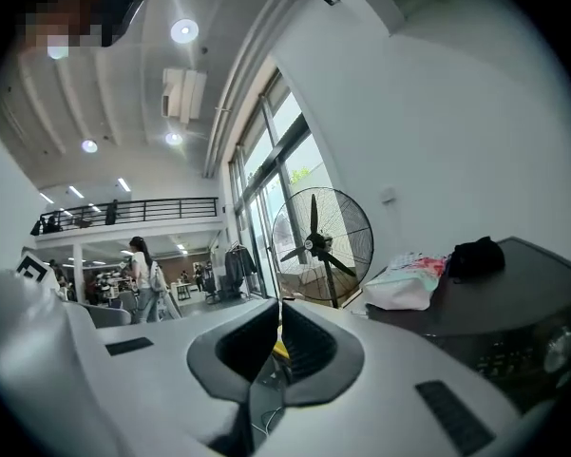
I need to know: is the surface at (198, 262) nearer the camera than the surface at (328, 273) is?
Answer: no
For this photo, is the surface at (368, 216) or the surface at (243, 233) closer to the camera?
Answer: the surface at (368, 216)
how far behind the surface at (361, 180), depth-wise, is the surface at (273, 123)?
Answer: 1.51 meters
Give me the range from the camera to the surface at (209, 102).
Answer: 2.93 meters
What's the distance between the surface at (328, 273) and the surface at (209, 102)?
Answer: 4.95 meters
